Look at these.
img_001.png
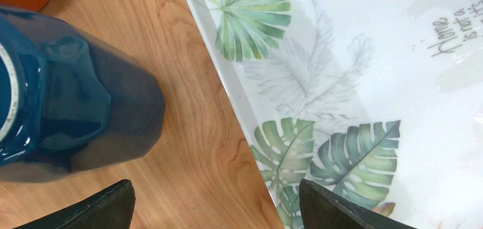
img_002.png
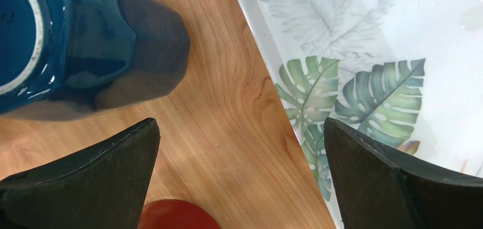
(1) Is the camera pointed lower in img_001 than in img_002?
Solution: no
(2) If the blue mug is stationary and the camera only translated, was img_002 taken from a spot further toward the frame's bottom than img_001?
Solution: yes
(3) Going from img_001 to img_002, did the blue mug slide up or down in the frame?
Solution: up
